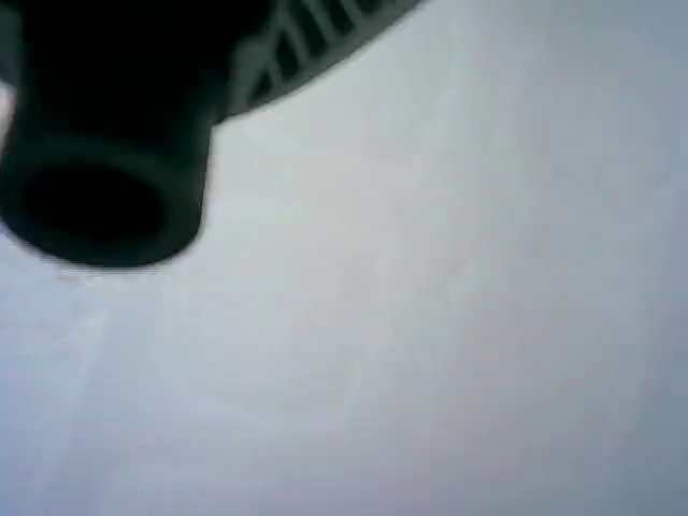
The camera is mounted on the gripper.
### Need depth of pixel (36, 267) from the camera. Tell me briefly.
Roughly 27.6 centimeters from the viewpoint.

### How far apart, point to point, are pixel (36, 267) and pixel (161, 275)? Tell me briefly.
Roughly 7.1 centimeters.

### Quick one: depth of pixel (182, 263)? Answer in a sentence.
Its depth is about 27.8 centimeters.

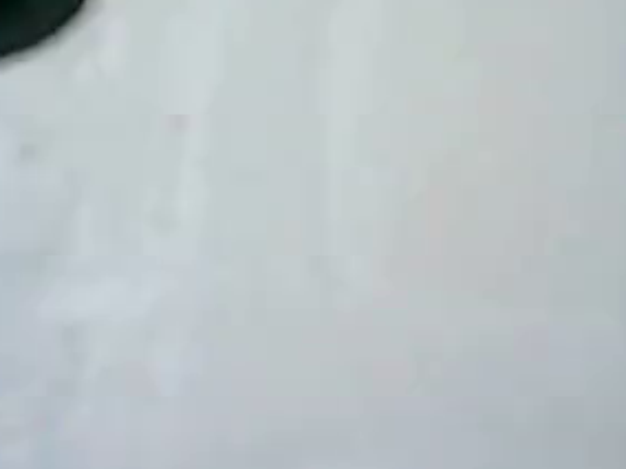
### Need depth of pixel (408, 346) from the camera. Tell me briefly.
Roughly 26.6 centimeters from the viewpoint.

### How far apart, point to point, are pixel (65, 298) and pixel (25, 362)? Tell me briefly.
Roughly 2.1 centimeters.

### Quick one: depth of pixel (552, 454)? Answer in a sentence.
Its depth is about 27.0 centimeters.

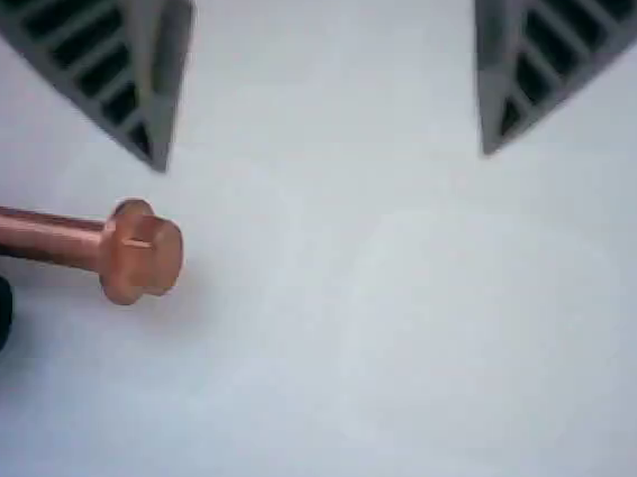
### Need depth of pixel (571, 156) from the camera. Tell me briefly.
Roughly 22.8 centimeters from the viewpoint.

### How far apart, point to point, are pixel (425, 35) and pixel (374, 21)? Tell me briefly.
Roughly 2.1 centimeters.

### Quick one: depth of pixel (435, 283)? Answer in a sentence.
Its depth is about 24.3 centimeters.

